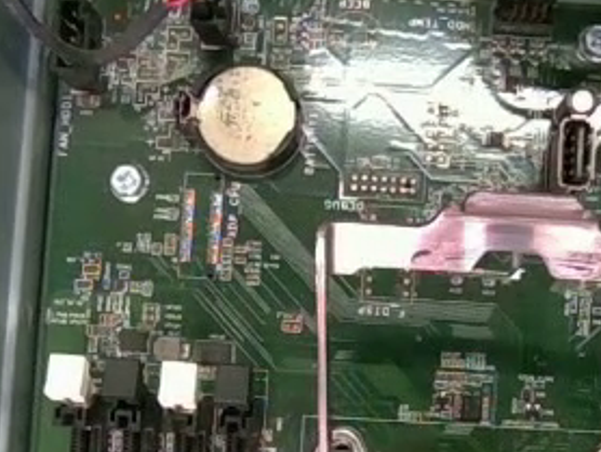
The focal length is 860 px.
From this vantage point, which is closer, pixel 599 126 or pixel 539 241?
pixel 539 241

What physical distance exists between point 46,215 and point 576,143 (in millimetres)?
108

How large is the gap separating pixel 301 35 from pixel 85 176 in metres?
0.053

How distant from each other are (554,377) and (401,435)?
0.110 feet

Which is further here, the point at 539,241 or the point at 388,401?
the point at 388,401

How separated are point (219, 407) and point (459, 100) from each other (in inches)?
3.11

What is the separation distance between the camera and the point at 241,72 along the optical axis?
18.0 cm

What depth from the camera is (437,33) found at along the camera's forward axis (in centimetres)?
18.3

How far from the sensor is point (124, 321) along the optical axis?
0.590 ft

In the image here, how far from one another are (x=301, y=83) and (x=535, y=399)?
0.081 metres

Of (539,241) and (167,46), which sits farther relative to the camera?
(167,46)

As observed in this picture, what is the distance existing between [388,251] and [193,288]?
5.9 cm

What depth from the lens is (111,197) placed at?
18.4cm

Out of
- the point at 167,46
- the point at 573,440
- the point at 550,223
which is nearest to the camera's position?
the point at 550,223

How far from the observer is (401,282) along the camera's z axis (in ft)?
0.573

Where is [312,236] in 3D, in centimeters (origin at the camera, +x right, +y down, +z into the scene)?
(0.3, 0.2, 17.8)

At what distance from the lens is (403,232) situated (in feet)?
0.430

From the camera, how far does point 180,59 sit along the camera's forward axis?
0.615 feet

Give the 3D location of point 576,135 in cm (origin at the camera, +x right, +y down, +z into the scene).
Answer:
(5.3, -1.8, 16.3)

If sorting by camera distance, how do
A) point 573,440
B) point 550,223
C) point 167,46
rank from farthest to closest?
point 167,46 → point 573,440 → point 550,223

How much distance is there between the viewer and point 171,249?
0.181 metres

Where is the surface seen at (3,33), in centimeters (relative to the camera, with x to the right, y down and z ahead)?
(-5.4, -3.5, 17.2)

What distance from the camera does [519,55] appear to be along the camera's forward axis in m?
0.180
